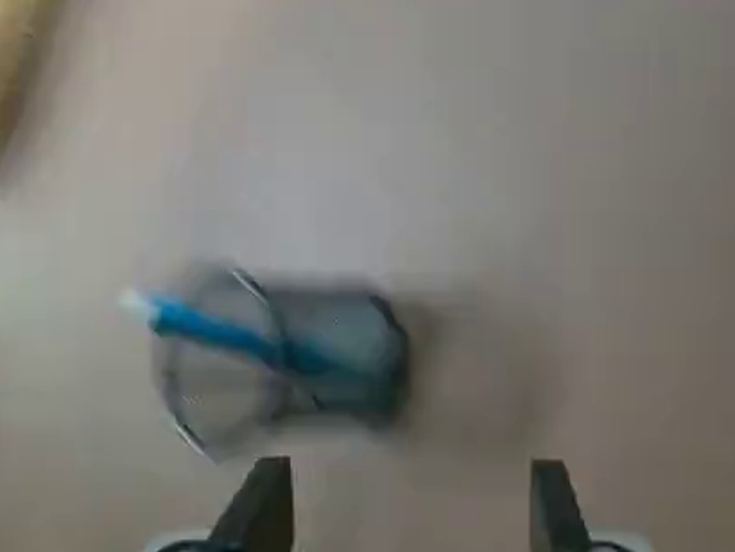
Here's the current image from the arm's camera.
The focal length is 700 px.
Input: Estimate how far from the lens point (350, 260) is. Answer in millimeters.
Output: about 419 mm
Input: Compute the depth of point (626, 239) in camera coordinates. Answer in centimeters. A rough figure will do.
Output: about 31 cm
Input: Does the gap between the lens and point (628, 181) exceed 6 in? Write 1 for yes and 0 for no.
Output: 1
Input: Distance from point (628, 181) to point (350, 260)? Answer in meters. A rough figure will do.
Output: about 0.17 m
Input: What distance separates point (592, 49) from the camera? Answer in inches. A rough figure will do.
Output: about 13 in
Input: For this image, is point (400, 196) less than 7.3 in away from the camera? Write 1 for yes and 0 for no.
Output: 0
